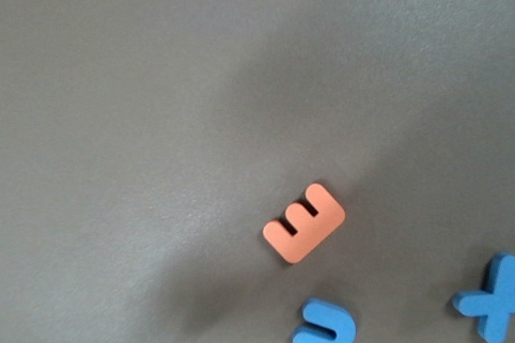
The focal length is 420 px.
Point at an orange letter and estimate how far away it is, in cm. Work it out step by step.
Pixel: (312, 229)
Edge pixels: (275, 249), (333, 197)
Apparent size = sqrt((333 - 275)^2 + (249 - 197)^2) = 78 px
True size: about 3.2 cm
Depth = focal length * true size / apparent size = 420 * 3.2 / 78 = 17.2 cm
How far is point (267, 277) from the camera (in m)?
0.182
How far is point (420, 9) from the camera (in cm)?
16.8
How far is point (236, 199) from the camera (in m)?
0.178
